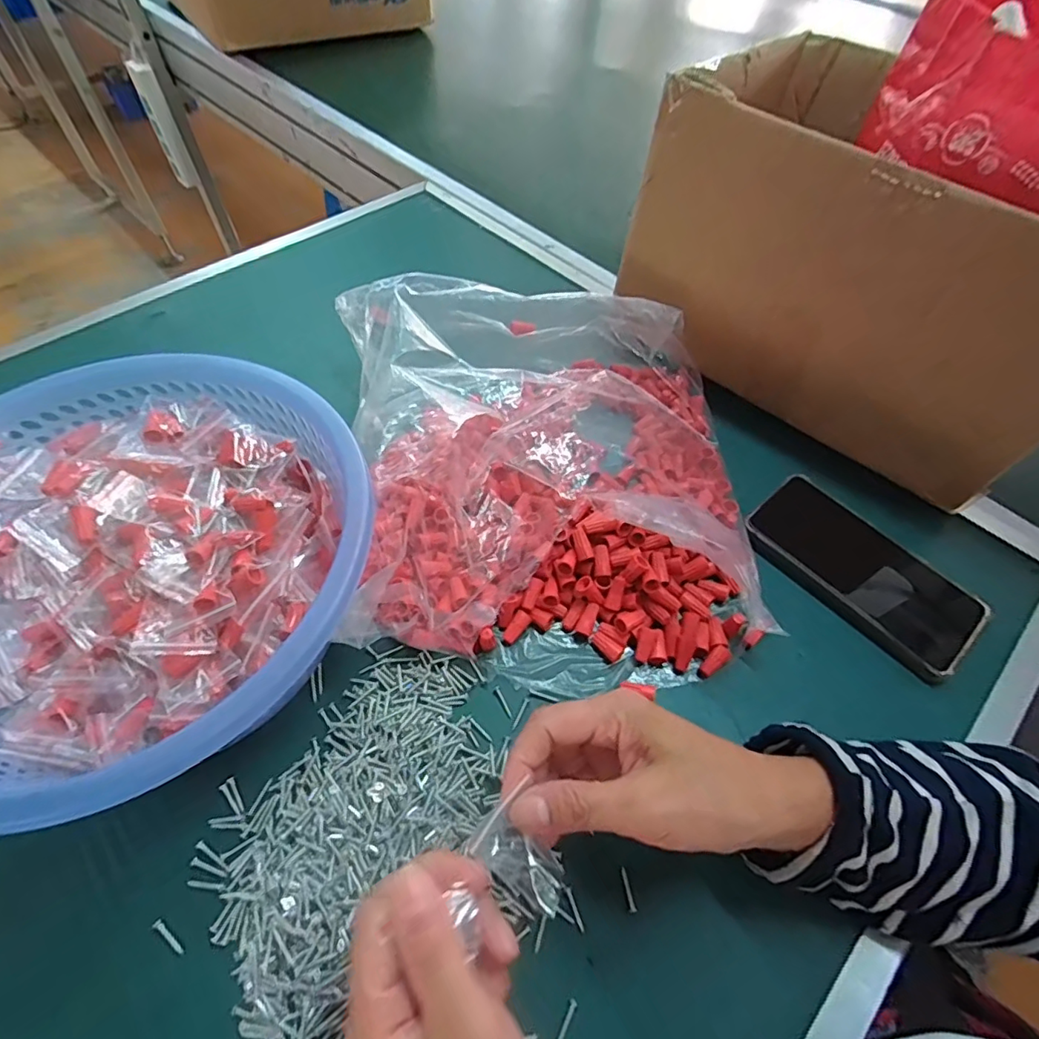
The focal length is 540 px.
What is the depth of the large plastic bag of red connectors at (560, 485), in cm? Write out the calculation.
Edges: (342, 626), (782, 629)
Real size ~ 33.1 cm
Size in the image = sqrt((782 - 342)**2 + (629 - 626)**2) = 440 px
Depth = focal length * real size / size in the image = 540 * 33.1 / 440 = 40.6 cm
